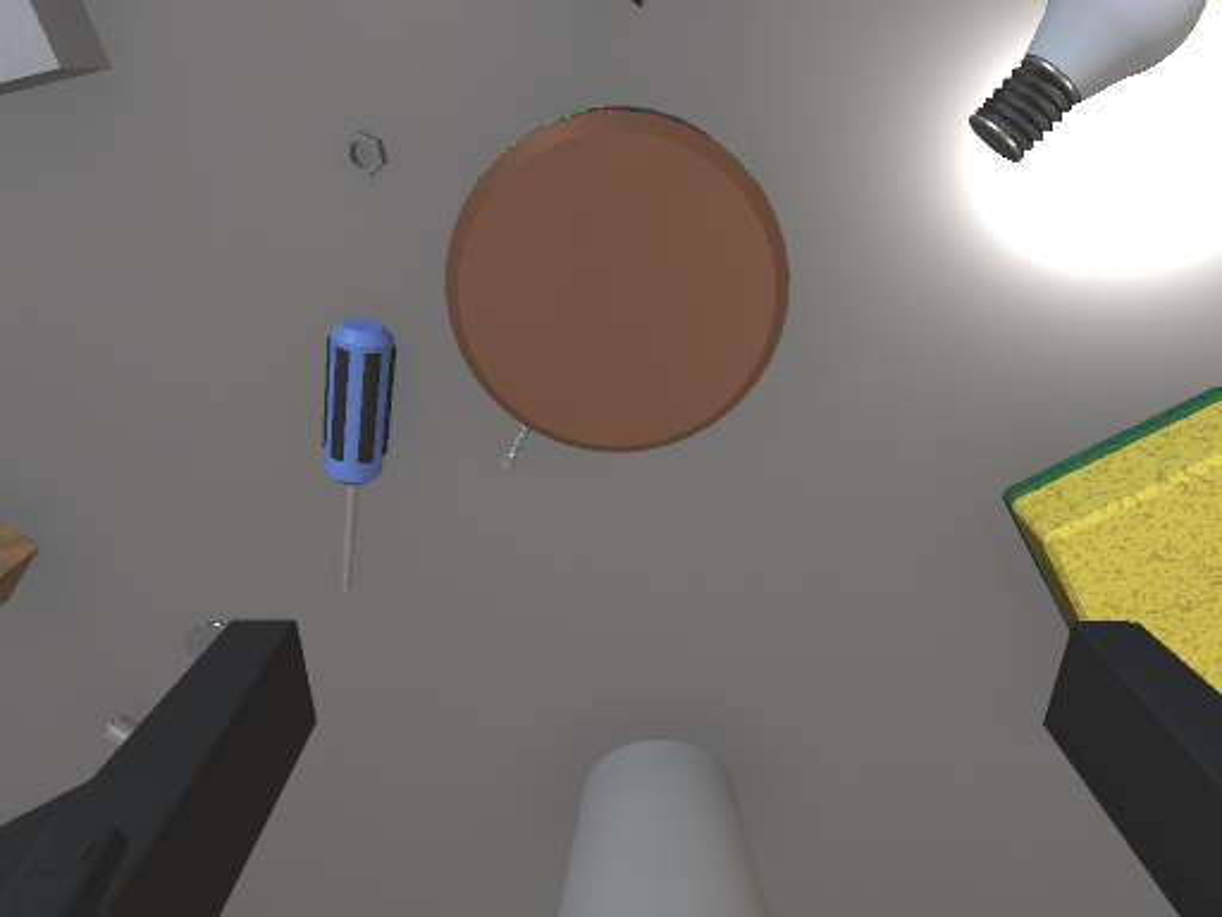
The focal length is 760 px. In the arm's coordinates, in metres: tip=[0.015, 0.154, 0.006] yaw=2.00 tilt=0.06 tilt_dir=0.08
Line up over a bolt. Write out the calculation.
Bolt: at (514, 450)
Spot straight below the gripper: (658, 396)
Offset right in the picture ≈ -0.043 m
Offset up in the picture ≈ -0.032 m
Picture right, in the arm's axes = (cos(yaw), sin(yaw)) = (cos(2.00), sin(2.00)) = (-0.416, 0.909)
Picture up, in the arm's axes = (-sin(yaw), cos(yaw)) = (-0.909, -0.416)
Move = offset right * picture right + offset up * picture up = -0.043 * (-0.416, 0.909) + (-0.032) * (-0.909, -0.416) = (0.047, -0.026) m
Goal = tip + move = (0.015, 0.154) + (0.047, -0.026) = (0.062, 0.128) m
Length of the move = sqrt(0.047^2 + (-0.026)^2) = 0.054 m
Lined up before moving (within 0.02 m)? 0.054 >= 0.02, so no
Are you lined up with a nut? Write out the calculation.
Nut: at (356, 163)
Spot straight below the gripper: (658, 396)
Offset right in the picture ≈ -0.080 m
Offset up in the picture ≈ 0.053 m
Picture right, in the arm's axes = (cos(yaw), sin(yaw)) = (cos(2.00), sin(2.00)) = (-0.416, 0.909)
Picture up, in the arm's axes = (-sin(yaw), cos(yaw)) = (-0.909, -0.416)
Move = offset right * picture right + offset up * picture up = -0.080 * (-0.416, 0.909) + 0.053 * (-0.909, -0.416) = (-0.015, -0.095) m
Goal = tip + move = (0.015, 0.154) + (-0.015, -0.095) = (0.000, 0.059) m
Length of the move = sqrt((-0.015)^2 + (-0.095)^2) = 0.096 m
Lined up (within 0.02 m)? 0.096 >= 0.02, so no
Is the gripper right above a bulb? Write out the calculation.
Bulb: at (1079, 63)
Spot straight below the gripper: (658, 396)
Offset right in the picture ≈ 0.091 m
Offset up in the picture ≈ 0.076 m
Picture right, in the arm's axes = (cos(yaw), sin(yaw)) = (cos(2.00), sin(2.00)) = (-0.416, 0.909)
Picture up, in the arm's axes = (-sin(yaw), cos(yaw)) = (-0.909, -0.416)
Move = offset right * picture right + offset up * picture up = 0.091 * (-0.416, 0.909) + 0.076 * (-0.909, -0.416) = (-0.107, 0.051) m
Goal = tip + move = (0.015, 0.154) + (-0.107, 0.051) = (-0.092, 0.205) m
Length of the move = sqrt((-0.107)^2 + 0.051^2) = 0.119 m
Lined up (within 0.02 m)? 0.119 >= 0.02, so no
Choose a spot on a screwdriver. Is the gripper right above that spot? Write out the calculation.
Screwdriver: at (356, 414)
Spot straight below the gripper: (658, 396)
Offset right in the picture ≈ -0.086 m
Offset up in the picture ≈ -0.013 m
Picture right, in the arm's axes = (cos(yaw), sin(yaw)) = (cos(2.00), sin(2.00)) = (-0.416, 0.909)
Picture up, in the arm's axes = (-sin(yaw), cos(yaw)) = (-0.909, -0.416)
Move = offset right * picture right + offset up * picture up = -0.086 * (-0.416, 0.909) + (-0.013) * (-0.909, -0.416) = (0.048, -0.073) m
Goal = tip + move = (0.015, 0.154) + (0.048, -0.073) = (0.063, 0.081) m
Length of the move = sqrt(0.048^2 + (-0.073)^2) = 0.087 m
Lined up (within 0.02 m)? 0.087 >= 0.02, so no
